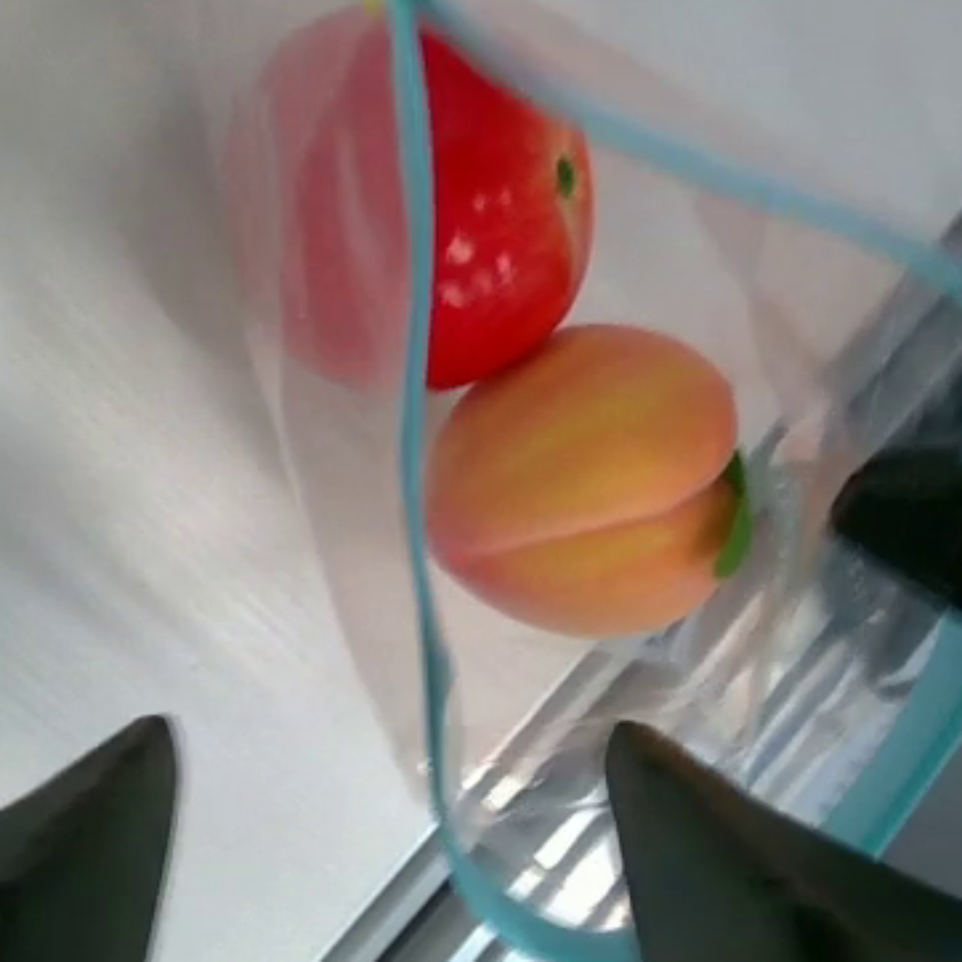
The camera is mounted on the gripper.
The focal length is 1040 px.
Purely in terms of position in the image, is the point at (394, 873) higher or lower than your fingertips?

In the image, the point at (394, 873) appears lower than the fingertips.

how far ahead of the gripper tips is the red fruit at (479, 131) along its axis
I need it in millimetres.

The red fruit at (479, 131) is 109 mm ahead.

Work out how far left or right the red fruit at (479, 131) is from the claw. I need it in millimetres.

Something like 14 mm to the right.

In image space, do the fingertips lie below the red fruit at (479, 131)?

Yes.

